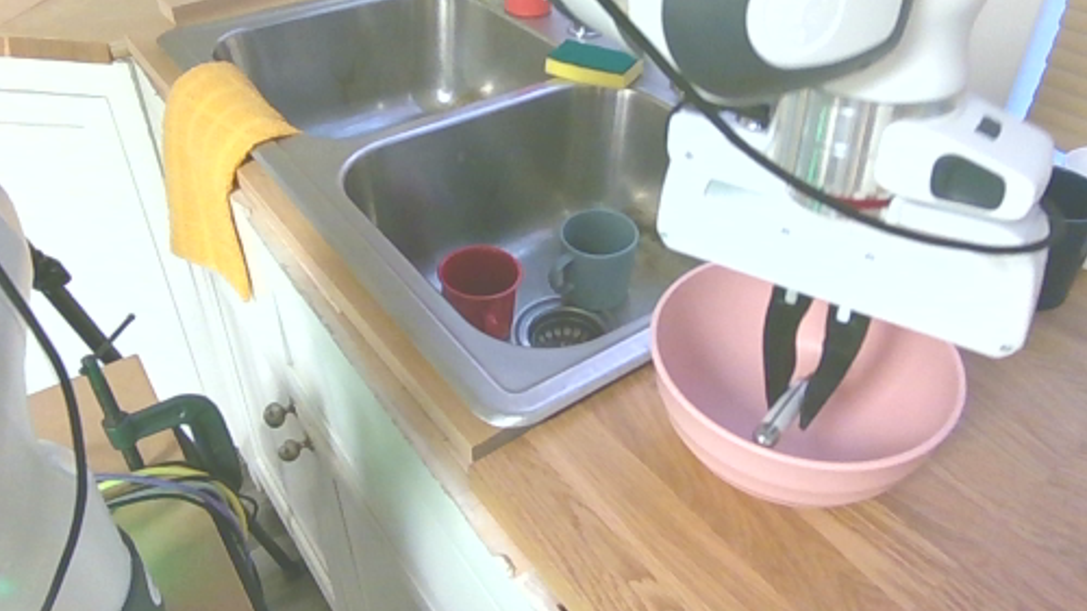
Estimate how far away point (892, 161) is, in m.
0.387
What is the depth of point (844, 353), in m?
0.472
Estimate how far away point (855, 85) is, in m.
0.380
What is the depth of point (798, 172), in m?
0.414
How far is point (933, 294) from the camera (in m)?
0.421
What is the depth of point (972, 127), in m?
0.394
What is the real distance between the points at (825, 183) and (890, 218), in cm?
4.2
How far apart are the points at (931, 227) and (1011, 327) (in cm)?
5.9
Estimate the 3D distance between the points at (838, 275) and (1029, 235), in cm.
9.3
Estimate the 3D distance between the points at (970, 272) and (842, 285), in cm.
6.3
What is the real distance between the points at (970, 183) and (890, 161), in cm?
3.4
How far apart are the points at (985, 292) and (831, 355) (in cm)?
9.6
